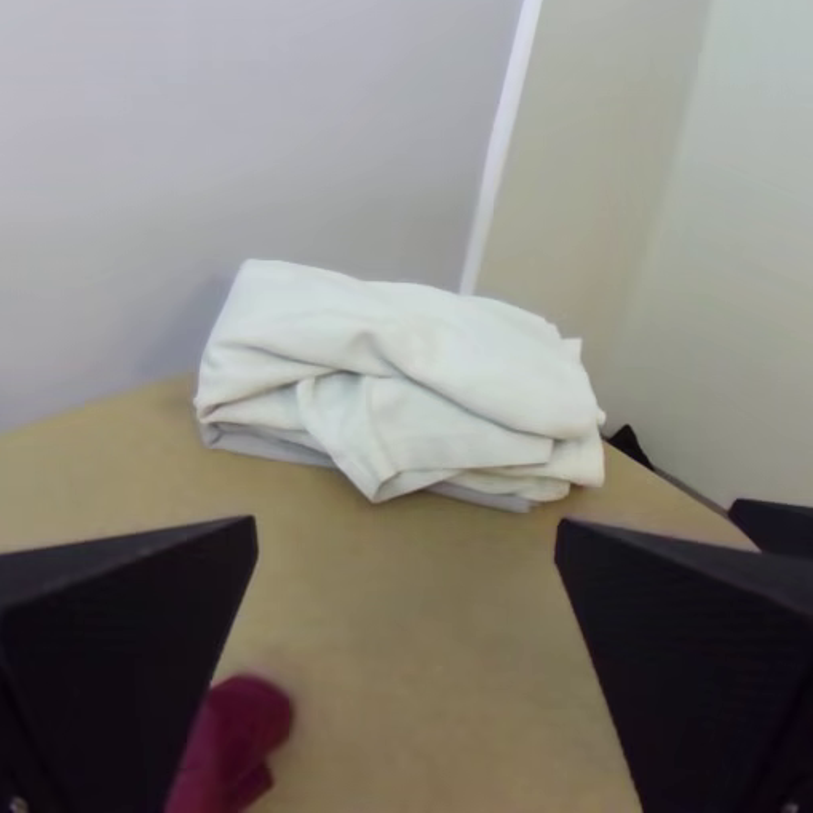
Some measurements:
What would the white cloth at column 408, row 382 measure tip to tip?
11.4 inches
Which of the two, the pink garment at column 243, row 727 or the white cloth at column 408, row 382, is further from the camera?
the white cloth
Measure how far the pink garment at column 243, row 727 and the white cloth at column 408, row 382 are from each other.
9.8 inches
